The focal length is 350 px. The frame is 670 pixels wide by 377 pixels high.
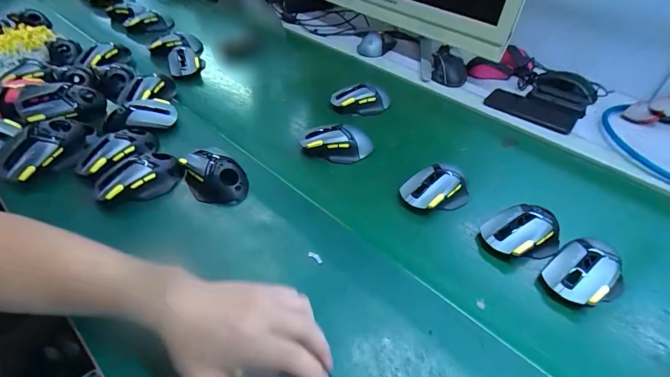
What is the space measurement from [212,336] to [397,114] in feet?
1.682

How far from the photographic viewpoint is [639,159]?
0.619 meters

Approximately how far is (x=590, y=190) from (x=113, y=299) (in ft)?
2.310

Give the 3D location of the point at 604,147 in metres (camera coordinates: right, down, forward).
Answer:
(0.476, -0.072, 0.626)

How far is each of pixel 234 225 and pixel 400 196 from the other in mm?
257

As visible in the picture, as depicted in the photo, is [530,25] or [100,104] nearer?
[100,104]

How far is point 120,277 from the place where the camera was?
0.341m

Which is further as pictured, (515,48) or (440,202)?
(515,48)

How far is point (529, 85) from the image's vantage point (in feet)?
2.463

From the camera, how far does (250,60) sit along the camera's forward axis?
1.019 meters

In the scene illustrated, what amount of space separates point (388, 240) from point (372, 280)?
61mm

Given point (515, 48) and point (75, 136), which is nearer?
point (75, 136)

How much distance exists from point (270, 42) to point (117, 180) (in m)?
0.642

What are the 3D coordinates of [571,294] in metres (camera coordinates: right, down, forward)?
(0.271, 0.121, 0.407)

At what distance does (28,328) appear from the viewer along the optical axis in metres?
0.888

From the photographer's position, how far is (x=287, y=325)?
311 mm

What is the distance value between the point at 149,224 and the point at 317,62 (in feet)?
1.912

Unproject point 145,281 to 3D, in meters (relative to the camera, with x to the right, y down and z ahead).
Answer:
(-0.178, 0.088, 0.333)

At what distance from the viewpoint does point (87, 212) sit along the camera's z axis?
21.51 inches

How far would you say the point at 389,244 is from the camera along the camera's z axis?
49.3cm

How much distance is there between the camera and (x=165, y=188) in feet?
1.658

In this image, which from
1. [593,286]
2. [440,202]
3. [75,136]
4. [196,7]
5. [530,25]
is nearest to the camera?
[593,286]

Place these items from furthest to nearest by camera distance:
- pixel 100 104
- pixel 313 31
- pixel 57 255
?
pixel 313 31, pixel 100 104, pixel 57 255
